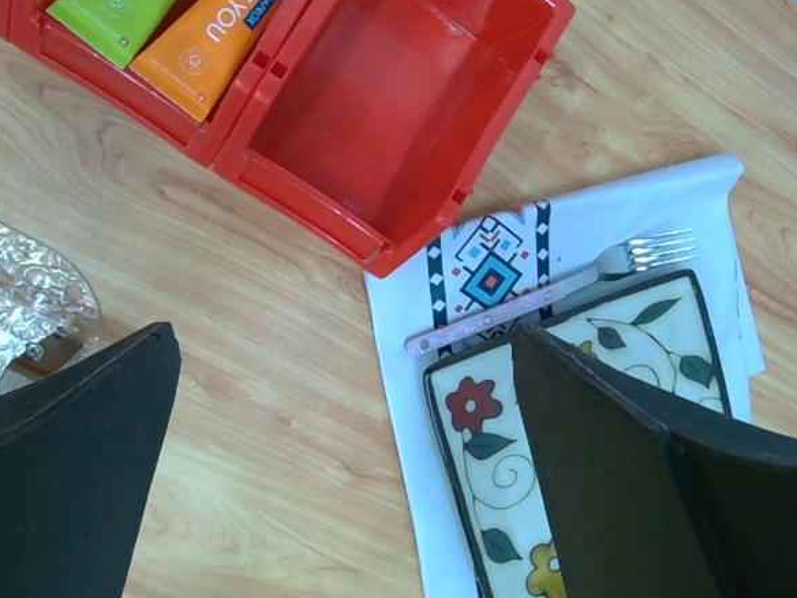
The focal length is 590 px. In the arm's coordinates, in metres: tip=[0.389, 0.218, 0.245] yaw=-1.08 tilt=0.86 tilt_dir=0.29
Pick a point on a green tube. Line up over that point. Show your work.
Green tube: at (109, 10)
Where the gripper would land: (262, 281)
Gap right in the image ≈ -0.079 m
Gap up in the image ≈ 0.144 m
Image right, in the arm's axes = (cos(yaw), sin(yaw)) = (cos(-1.08), sin(-1.08)) = (0.471, -0.882)
Image up, in the arm's axes = (-sin(yaw), cos(yaw)) = (0.882, 0.471)
Move = gap right × image right + gap up × image up = -0.079 × (0.471, -0.882) + 0.144 × (0.882, 0.471) = (0.090, 0.138) m
Target = tip + move = (0.389, 0.218) + (0.090, 0.138) = (0.479, 0.356) m
Distance to move = √(0.090² + 0.138²) = 0.165 m
Lined up before the move (within 0.02 m)? 0.165 ≥ 0.02, so no
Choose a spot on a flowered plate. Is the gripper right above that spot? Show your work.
Flowered plate: at (644, 328)
Where the gripper would land: (262, 281)
Gap right in the image ≈ 0.264 m
Gap up in the image ≈ -0.038 m
Image right, in the arm's axes = (cos(yaw), sin(yaw)) = (cos(-1.08), sin(-1.08)) = (0.471, -0.882)
Image up, in the arm's axes = (-sin(yaw), cos(yaw)) = (0.882, 0.471)
Move = gap right × image right + gap up × image up = 0.264 × (0.471, -0.882) + (-0.038) × (0.882, 0.471) = (0.091, -0.251) m
Target = tip + move = (0.389, 0.218) + (0.091, -0.251) = (0.480, -0.033) m
Distance to move = √(0.091² + (-0.251)²) = 0.267 m
Lined up (within 0.02 m)? 0.267 ≥ 0.02, so no
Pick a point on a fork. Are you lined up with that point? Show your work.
Fork: at (644, 253)
Where the gripper would land: (262, 281)
Gap right in the image ≈ 0.266 m
Gap up in the image ≈ 0.014 m
Image right, in the arm's axes = (cos(yaw), sin(yaw)) = (cos(-1.08), sin(-1.08)) = (0.471, -0.882)
Image up, in the arm's axes = (-sin(yaw), cos(yaw)) = (0.882, 0.471)
Move = gap right × image right + gap up × image up = 0.266 × (0.471, -0.882) + 0.014 × (0.882, 0.471) = (0.138, -0.228) m
Target = tip + move = (0.389, 0.218) + (0.138, -0.228) = (0.527, -0.010) m
Distance to move = √(0.138² + (-0.228)²) = 0.267 m
Lined up (within 0.02 m)? 0.267 ≥ 0.02, so no
